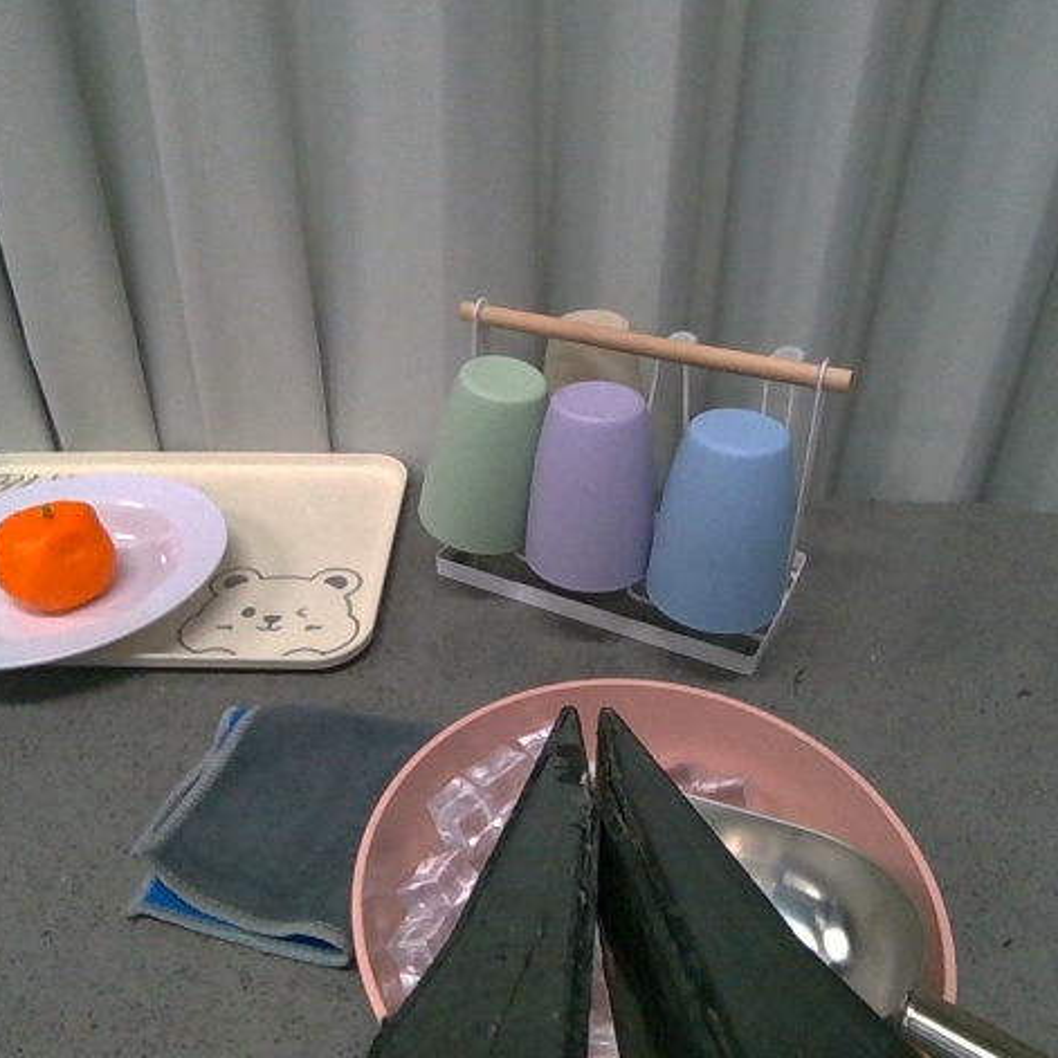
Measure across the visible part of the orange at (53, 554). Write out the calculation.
True size ≈ 7.3 cm
Opposite edges: (53, 502), (53, 612)
Apparent size = 612 - 502 = 110 px
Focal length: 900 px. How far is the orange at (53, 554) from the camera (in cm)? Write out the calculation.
Depth = focal length * true size / apparent size = 900 * 7.3 / 110 = 59.7 cm
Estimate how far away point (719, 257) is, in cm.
68.5
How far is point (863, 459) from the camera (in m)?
0.76
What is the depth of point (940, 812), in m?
0.46
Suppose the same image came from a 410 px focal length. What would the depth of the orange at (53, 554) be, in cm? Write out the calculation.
Depth = focal length * true size / apparent size = 410 * 7.3 / 110 = 27.2 cm
